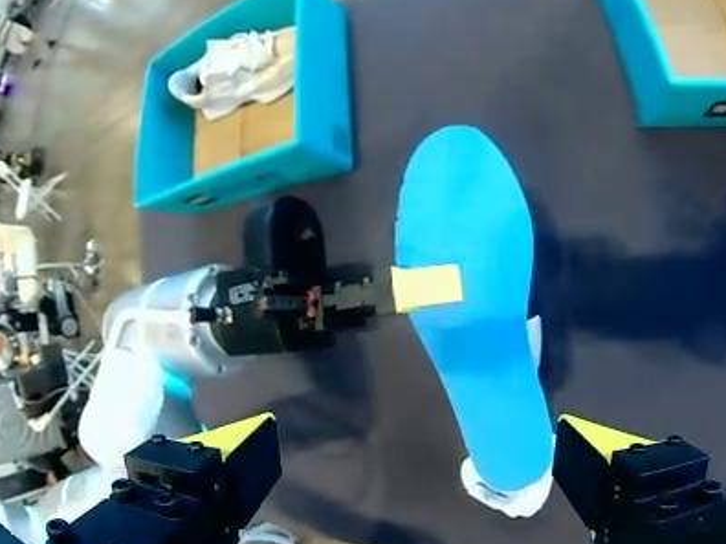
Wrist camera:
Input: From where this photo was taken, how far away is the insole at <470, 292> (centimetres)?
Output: 22.3
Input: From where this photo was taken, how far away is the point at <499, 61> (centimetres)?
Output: 45.6
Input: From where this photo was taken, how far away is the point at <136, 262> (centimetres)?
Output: 212.8
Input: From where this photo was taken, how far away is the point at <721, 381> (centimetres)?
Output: 32.6
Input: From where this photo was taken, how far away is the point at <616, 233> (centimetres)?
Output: 39.9
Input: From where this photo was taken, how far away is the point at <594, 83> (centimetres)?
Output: 40.0
